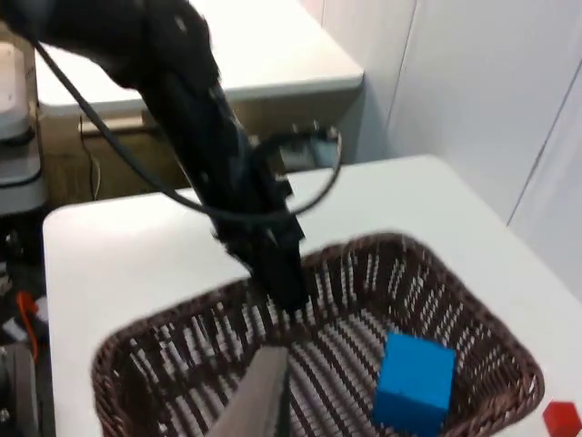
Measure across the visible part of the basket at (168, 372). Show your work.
Real size ≈ 30.1 cm
Opposite edges: (113, 335), (512, 335)
Size in the image = 512 − 113 = 399 px
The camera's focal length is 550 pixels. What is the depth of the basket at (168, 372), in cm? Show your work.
Distance from the camera = focal length × real size ÷ size in the image = 550 × 30.1 ÷ 399 = 41.5 cm
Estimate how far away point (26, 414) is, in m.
0.51
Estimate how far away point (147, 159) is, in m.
2.17
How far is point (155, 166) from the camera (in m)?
2.15
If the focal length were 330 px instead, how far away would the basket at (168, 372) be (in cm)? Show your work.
Distance from the camera = focal length × real size ÷ size in the image = 330 × 30.1 ÷ 399 = 24.9 cm
